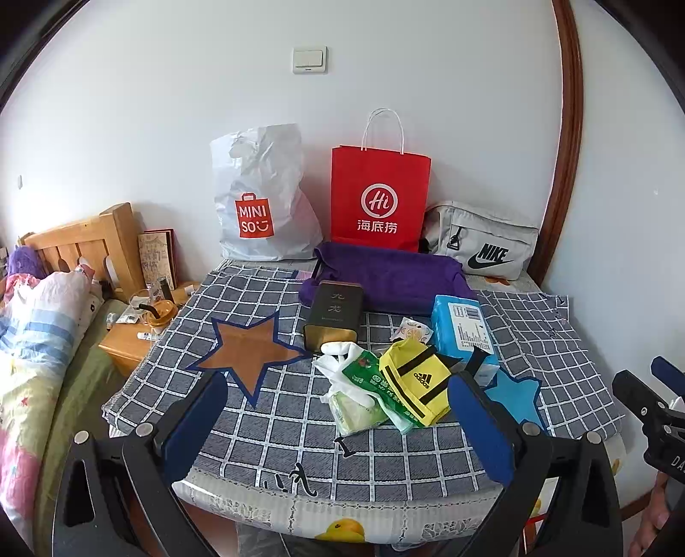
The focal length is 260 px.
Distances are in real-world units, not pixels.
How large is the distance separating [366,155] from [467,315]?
39.8 centimetres

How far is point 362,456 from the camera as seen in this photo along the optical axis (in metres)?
0.277

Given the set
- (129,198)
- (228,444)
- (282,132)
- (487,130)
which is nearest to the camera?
(228,444)

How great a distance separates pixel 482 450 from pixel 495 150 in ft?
2.647

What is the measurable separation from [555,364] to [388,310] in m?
0.374

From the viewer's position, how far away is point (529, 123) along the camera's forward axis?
0.502 meters

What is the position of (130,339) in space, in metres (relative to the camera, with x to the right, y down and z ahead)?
(-0.621, 0.124, 0.600)

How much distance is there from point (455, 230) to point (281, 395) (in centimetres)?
55.8

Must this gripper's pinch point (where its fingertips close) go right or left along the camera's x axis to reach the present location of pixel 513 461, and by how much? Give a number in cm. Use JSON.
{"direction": "right", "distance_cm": 5.2}

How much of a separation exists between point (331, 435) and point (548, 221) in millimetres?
907

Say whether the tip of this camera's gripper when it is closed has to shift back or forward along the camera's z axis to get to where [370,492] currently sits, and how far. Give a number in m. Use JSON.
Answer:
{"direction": "forward", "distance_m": 0.105}

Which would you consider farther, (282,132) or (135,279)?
(135,279)

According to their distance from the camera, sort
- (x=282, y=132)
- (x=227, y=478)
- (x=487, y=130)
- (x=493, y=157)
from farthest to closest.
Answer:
(x=493, y=157), (x=487, y=130), (x=282, y=132), (x=227, y=478)

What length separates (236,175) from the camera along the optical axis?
1.577 ft

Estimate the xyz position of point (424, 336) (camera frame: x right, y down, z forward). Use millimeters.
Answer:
(148, 66, 435)

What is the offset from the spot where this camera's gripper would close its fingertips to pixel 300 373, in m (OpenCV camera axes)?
(-0.056, 0.077, 0.246)

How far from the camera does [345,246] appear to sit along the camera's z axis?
0.645m

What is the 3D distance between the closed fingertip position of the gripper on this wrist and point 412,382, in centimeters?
20.1

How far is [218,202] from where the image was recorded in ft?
1.830

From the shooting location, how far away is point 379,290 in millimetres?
550

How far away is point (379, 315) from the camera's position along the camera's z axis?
1.613ft

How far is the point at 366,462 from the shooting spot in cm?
26.8

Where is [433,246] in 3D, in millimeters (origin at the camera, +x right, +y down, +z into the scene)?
(254, -138, 660)

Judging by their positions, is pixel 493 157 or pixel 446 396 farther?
pixel 493 157

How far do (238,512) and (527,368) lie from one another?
490 millimetres

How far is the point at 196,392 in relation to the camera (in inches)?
3.28

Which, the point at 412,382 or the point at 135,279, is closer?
the point at 412,382
